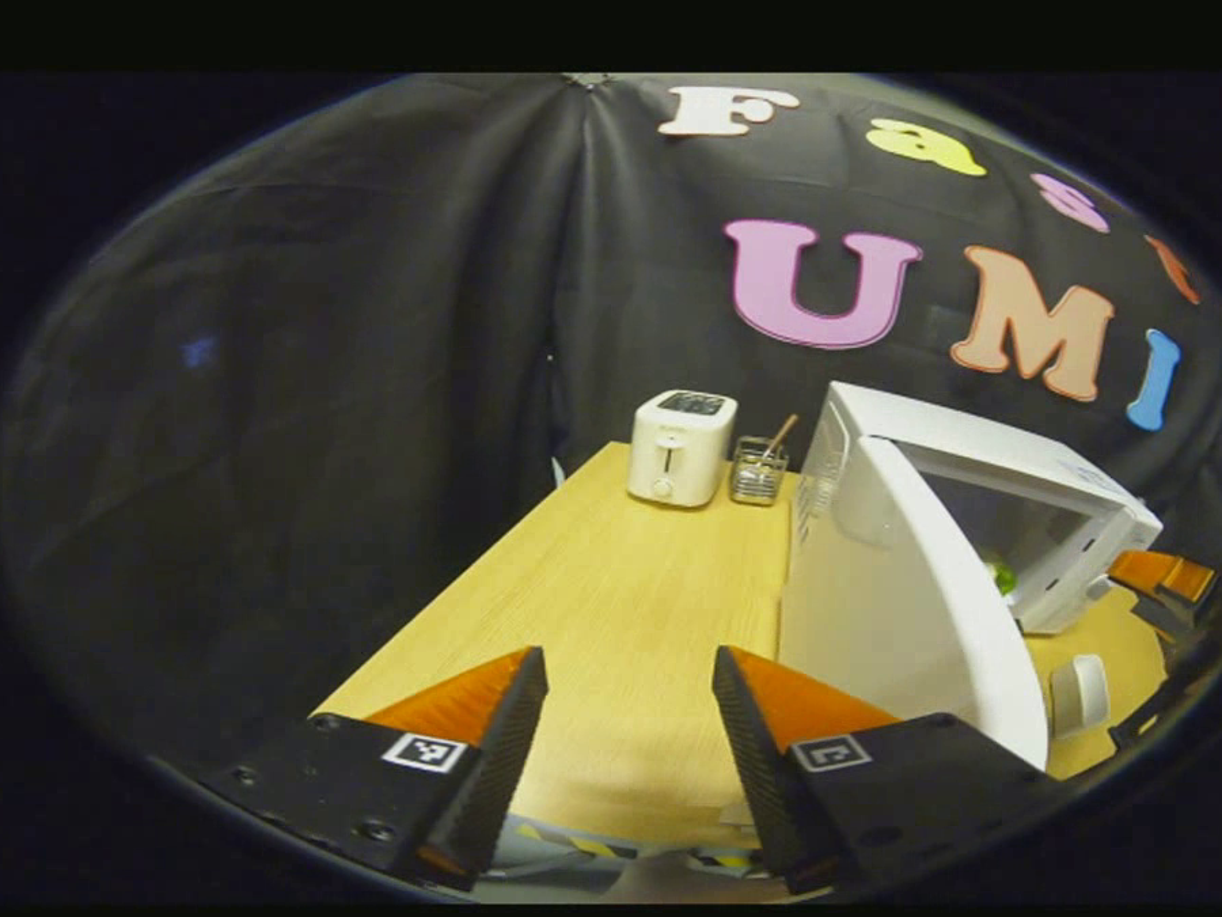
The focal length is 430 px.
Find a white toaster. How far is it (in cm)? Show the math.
Position in the image: (682, 446)
Edges: (631, 438), (724, 457)
Span in the image = √((724 - 631)² + (457 - 438)²) = 95 px
True span ≈ 13.0 cm
Distance from the camera = focal length · true span / span in the image = 430 · 13.0 / 95 = 58.8 cm
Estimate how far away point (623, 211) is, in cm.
61.9
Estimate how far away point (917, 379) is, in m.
0.591
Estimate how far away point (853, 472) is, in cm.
31.8
